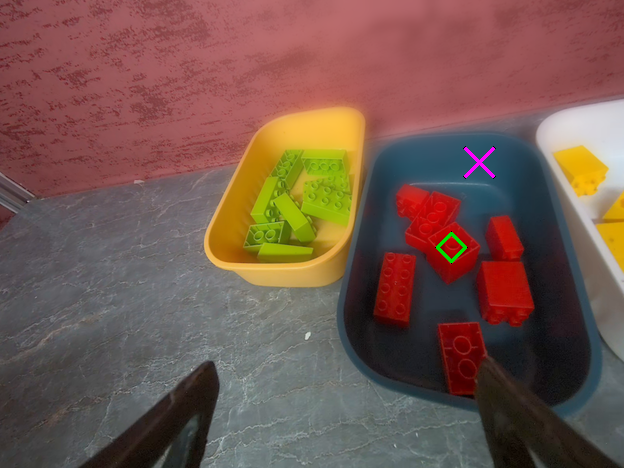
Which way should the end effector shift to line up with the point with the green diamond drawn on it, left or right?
right
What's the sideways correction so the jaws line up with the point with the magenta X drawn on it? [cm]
right: 15.9 centimetres
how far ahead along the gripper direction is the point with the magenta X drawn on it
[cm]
about 23.4 centimetres
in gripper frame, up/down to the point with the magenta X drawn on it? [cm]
up: 1.4 centimetres
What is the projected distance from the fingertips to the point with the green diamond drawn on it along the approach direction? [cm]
about 14.8 centimetres
